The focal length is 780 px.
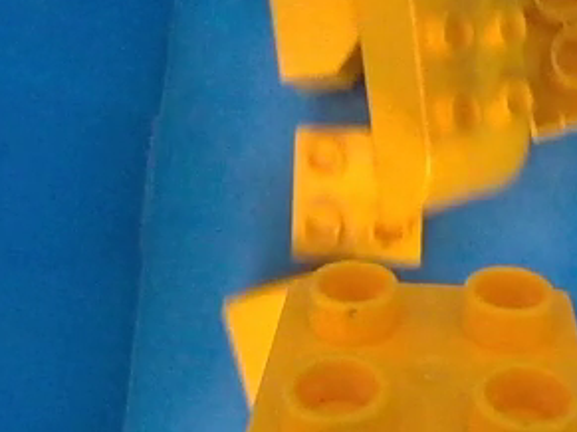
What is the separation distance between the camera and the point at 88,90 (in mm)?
175

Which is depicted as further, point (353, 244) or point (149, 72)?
point (149, 72)

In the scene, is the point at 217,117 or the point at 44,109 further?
the point at 217,117

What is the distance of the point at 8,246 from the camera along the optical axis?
0.508 ft

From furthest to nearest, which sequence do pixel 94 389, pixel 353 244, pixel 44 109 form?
pixel 94 389
pixel 353 244
pixel 44 109

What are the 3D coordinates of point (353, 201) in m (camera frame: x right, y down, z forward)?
(0.016, -0.004, 0.183)

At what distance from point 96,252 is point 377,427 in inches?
5.48

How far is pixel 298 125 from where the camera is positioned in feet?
0.680

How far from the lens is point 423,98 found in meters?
0.158

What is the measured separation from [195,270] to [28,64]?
7.9 cm

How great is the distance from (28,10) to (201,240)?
0.268ft

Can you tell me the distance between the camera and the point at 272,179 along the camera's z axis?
0.209 meters

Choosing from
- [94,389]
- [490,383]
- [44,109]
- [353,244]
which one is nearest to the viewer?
[490,383]

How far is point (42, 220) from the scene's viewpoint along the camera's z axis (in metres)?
0.166

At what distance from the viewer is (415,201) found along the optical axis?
0.557 feet

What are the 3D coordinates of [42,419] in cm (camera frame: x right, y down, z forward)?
(-5.3, 4.5, 18.0)

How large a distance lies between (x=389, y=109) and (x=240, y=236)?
63mm

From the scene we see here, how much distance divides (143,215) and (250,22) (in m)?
0.059

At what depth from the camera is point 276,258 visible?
21.0 cm

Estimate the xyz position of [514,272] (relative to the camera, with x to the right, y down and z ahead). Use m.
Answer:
(0.024, 0.006, 0.080)

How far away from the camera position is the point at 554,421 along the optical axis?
6.1 centimetres

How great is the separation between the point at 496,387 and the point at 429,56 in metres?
0.103
